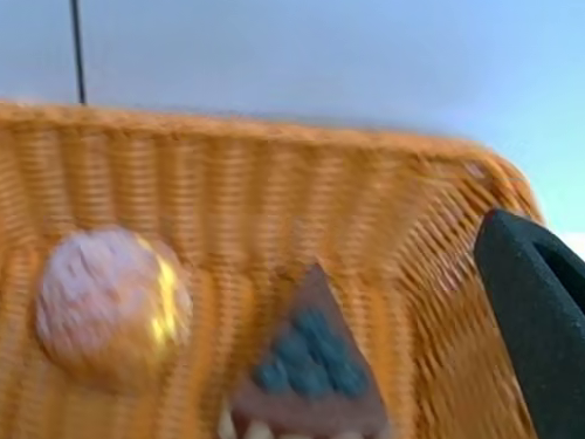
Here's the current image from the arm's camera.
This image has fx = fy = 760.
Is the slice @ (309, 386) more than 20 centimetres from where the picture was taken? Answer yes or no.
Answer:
Yes
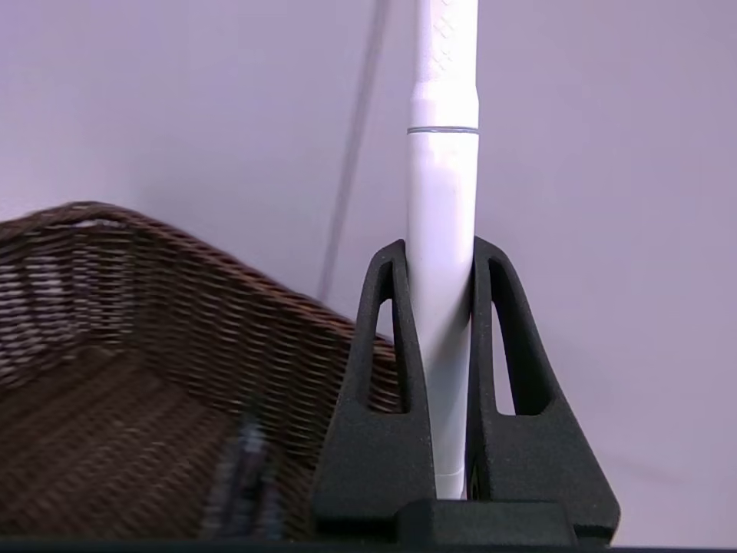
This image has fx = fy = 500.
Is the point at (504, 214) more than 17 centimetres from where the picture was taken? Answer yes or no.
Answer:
Yes
